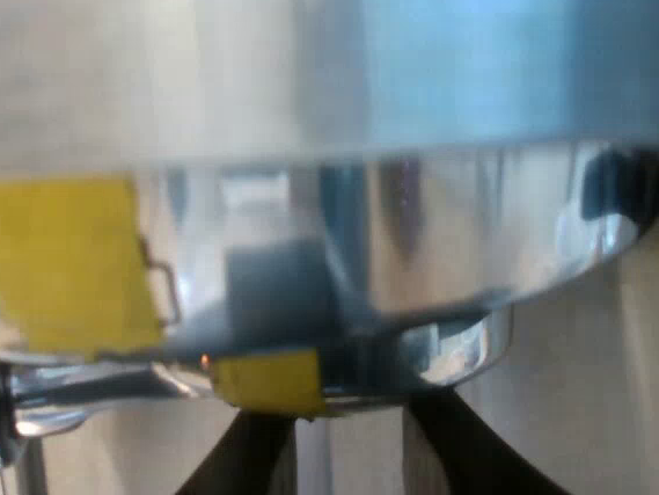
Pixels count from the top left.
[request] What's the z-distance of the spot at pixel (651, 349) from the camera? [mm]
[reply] 186 millimetres
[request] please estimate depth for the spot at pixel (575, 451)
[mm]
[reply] 193 millimetres
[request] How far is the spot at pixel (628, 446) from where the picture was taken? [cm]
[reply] 19.2 centimetres
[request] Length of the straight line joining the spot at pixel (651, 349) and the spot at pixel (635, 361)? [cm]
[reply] 0.5 centimetres
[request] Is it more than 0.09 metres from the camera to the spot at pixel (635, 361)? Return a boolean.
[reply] True
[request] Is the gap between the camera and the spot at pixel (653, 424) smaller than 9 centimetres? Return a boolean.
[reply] False
